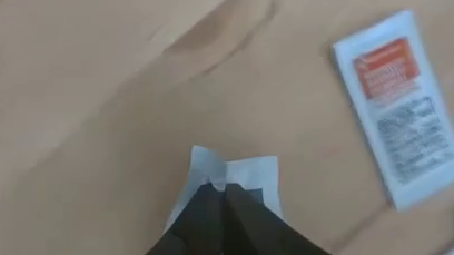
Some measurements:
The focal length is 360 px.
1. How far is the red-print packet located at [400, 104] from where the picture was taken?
around 4.8 inches
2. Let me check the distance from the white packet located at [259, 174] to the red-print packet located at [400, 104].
around 2.2 inches
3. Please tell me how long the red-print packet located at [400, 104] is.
around 2.5 inches
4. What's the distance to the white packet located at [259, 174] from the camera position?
around 4.7 inches
